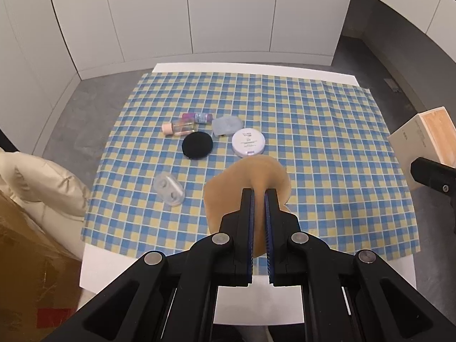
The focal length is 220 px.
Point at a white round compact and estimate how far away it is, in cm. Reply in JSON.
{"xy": [248, 141], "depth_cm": 36.3}
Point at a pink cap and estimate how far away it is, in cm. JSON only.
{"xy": [167, 127], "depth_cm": 36.3}
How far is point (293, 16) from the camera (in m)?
1.037
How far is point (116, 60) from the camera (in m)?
1.112
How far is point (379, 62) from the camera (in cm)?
149.0
